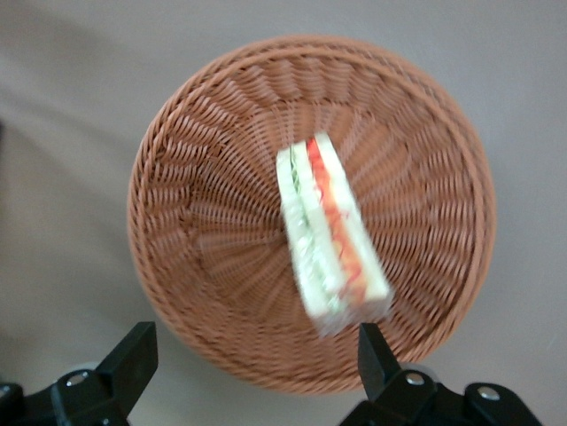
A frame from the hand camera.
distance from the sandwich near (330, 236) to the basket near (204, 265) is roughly 0.158 m
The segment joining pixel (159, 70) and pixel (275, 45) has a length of 0.123 m.
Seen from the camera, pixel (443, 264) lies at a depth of 0.288 m.
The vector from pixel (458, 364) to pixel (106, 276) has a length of 0.374 m.
